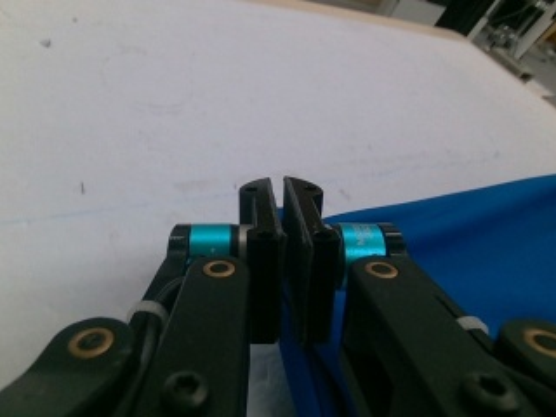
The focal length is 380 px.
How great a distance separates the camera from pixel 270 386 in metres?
0.112

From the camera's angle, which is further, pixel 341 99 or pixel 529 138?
pixel 529 138

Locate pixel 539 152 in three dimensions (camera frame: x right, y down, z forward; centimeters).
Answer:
(23.4, -5.1, 35.9)

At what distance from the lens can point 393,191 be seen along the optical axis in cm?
22.4

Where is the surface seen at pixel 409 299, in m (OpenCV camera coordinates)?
(0.023, 0.016, 0.068)

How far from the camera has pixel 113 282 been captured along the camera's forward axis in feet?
0.402

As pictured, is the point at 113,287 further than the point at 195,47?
No

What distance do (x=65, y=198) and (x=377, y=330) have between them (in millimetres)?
121

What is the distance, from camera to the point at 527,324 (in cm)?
6.4

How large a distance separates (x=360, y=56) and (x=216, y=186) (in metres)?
0.236

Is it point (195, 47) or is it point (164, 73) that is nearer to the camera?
point (164, 73)

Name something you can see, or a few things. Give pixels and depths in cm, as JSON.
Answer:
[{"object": "blue cloth", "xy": [503, 252], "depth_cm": 22.1}]

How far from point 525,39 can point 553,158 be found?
324.1 centimetres

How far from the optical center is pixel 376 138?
0.257 m

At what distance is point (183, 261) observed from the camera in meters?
0.085

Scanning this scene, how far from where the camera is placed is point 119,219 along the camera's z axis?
0.454ft

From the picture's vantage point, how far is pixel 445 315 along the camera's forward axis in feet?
0.211

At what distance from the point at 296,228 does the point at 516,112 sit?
410 mm
